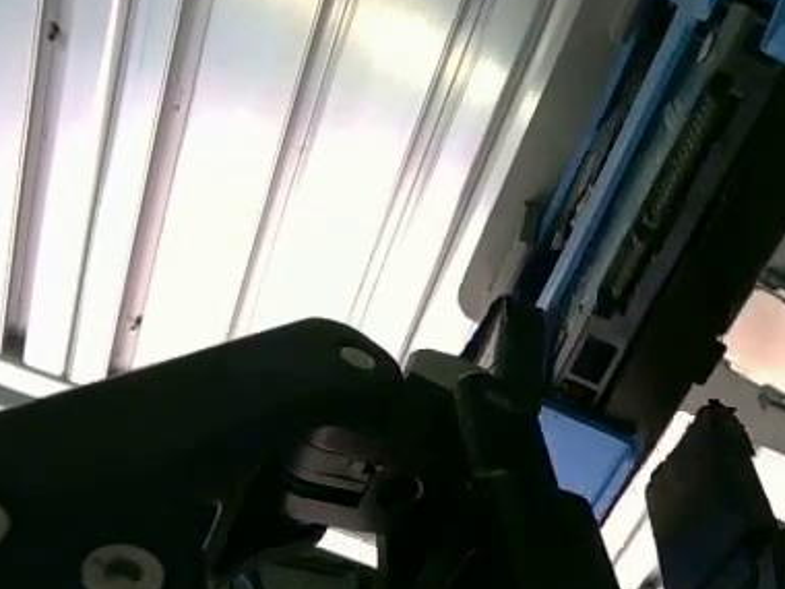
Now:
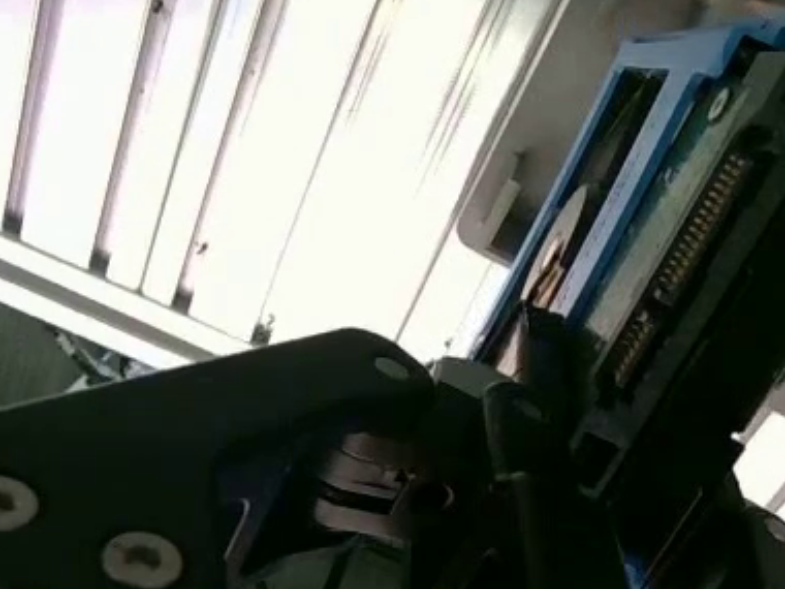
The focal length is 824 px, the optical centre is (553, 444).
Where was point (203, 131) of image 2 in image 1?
[122, 181]
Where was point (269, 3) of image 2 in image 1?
[189, 15]
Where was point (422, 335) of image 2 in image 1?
hidden
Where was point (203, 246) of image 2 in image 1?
[136, 321]
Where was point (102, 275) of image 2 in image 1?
[18, 360]
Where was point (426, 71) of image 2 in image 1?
[394, 91]
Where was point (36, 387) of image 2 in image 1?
hidden
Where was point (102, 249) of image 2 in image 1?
[15, 327]
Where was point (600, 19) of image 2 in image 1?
[613, 13]
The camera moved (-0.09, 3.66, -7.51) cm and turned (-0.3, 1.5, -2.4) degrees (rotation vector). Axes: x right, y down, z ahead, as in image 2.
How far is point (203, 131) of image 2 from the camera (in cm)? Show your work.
Match in image 1: (122, 181)
Lens distortion: small
Without the rotation = (122, 181) rotated by (0.3, -1.5, 2.4) degrees = (105, 154)
Disparity in x = 105 − 203 = -98 px
Pixels from centre = 105 − 553 = -448 px
Depth = (focal length × move right − pixels from centre × move ahead) / disparity = (824 × (-0.09) − (-448) × (-7.51)) / (-98) = (-74.16 − 3364.48) / (-98) = -3438.64 / (-98) = 35.1 cm
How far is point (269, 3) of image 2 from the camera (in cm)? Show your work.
Match in image 1: (189, 15)
Lens distortion: small
Without the rotation = (189, 15) rotated by (0.3, -1.5, 2.4) degrees = (181, -11)
Disparity in x = 181 − 269 = -88 px
Pixels from centre = 181 − 553 = -372 px
Depth = (focal length × move right − pixels from centre × move ahead) / disparity = (824 × (-0.09) − (-372) × (-7.51)) / (-88) = (-74.16 − 2793.72) / (-88) = -2867.88 / (-88) = 32.6 cm
